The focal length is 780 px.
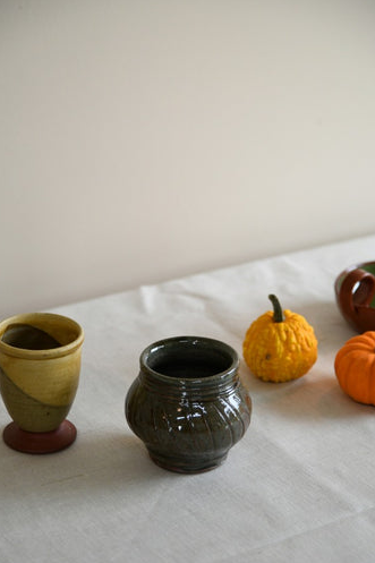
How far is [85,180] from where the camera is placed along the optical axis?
118cm

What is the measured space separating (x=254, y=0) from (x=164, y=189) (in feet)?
1.05

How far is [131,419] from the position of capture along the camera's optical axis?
71 cm

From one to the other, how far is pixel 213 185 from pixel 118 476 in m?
0.68

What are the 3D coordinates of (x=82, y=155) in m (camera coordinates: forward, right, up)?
(1.16, -0.16, 0.19)

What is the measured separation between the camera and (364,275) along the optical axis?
3.12 ft

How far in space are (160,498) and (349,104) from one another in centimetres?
91

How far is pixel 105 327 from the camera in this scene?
3.34 feet

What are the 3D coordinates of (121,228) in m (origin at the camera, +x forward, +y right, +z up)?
(1.25, -0.10, 0.08)

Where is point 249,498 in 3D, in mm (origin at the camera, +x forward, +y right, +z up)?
(689, 55, -193)

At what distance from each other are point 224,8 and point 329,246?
41 centimetres

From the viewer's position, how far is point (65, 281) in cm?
123

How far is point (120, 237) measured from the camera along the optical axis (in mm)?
1251

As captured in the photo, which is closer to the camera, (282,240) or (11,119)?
(11,119)

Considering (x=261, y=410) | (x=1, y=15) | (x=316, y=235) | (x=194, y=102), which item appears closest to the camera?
(x=261, y=410)

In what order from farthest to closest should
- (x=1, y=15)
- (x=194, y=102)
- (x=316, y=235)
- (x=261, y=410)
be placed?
(x=316, y=235), (x=194, y=102), (x=1, y=15), (x=261, y=410)

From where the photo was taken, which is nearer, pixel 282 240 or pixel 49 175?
pixel 49 175

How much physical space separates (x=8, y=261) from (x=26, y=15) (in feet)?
1.15

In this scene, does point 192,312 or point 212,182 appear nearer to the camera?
point 192,312

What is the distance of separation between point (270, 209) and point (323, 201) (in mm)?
120

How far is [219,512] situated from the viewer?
670 millimetres

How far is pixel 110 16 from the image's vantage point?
3.64 ft

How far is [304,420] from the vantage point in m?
0.81
